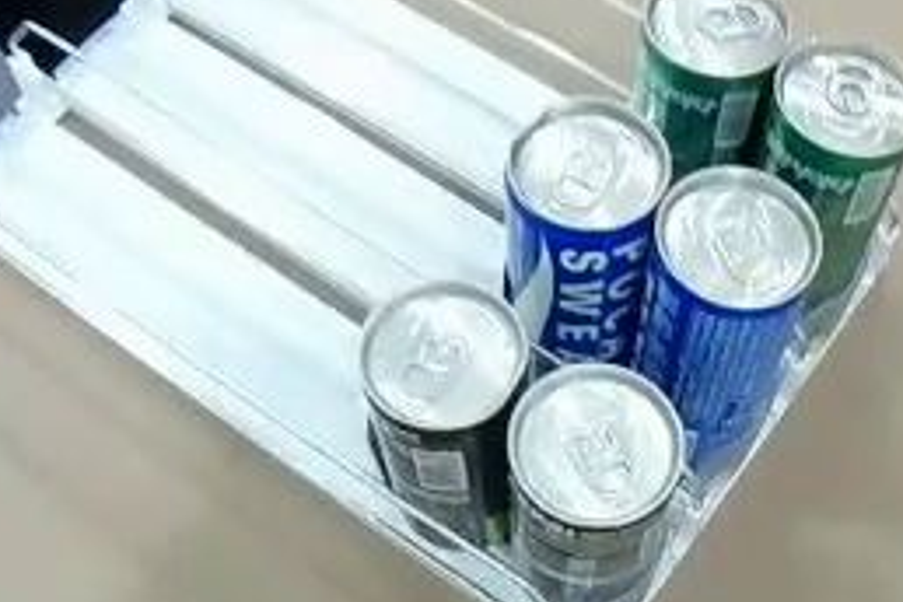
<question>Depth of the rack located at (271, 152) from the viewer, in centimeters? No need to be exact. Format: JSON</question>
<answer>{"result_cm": 54}</answer>
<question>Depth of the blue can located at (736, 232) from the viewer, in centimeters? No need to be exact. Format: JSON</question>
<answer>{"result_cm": 38}</answer>
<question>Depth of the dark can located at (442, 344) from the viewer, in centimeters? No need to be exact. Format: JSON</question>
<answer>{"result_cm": 38}</answer>
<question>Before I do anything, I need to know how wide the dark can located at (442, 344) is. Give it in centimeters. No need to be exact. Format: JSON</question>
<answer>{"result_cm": 4}</answer>
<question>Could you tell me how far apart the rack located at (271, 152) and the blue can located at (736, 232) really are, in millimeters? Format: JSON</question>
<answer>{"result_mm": 263}</answer>
